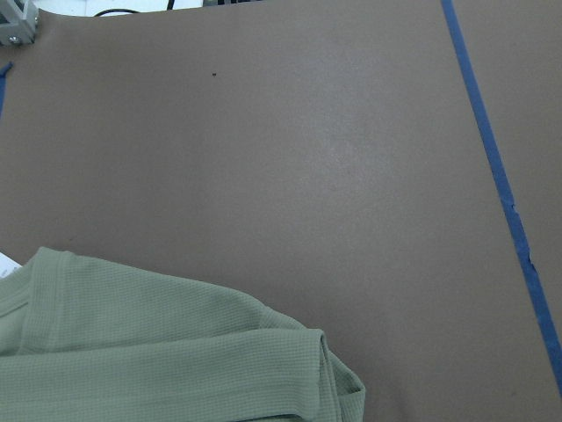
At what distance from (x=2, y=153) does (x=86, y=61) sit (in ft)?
0.35

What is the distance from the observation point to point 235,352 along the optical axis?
26.5 cm

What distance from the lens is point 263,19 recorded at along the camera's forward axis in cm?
37.2

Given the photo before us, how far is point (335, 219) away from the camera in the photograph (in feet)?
0.99

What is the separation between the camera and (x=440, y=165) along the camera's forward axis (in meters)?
0.32

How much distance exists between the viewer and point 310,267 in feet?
0.94

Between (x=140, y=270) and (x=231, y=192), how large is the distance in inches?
3.37

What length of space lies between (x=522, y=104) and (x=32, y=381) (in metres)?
0.42

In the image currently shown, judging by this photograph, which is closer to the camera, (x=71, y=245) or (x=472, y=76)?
(x=71, y=245)

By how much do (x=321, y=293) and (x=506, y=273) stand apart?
0.13 metres

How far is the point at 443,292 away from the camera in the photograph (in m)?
0.28

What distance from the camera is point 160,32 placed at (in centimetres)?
36.9

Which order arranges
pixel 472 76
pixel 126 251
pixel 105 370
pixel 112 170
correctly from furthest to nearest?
pixel 472 76
pixel 112 170
pixel 126 251
pixel 105 370

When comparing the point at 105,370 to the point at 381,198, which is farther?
the point at 381,198

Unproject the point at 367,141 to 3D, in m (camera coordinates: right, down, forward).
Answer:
(0.068, -0.054, 0.325)

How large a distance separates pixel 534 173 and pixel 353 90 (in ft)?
0.51

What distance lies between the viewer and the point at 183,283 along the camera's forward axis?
283 mm

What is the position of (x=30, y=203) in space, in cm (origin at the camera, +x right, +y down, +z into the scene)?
(-19.3, -0.5, 31.0)

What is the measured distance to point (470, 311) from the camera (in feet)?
0.91

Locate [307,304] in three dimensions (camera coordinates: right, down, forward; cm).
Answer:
(1.8, 6.5, 27.8)

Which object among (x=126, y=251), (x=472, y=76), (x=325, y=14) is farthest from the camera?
(x=325, y=14)

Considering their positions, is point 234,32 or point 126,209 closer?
point 126,209

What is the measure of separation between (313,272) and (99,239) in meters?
0.16
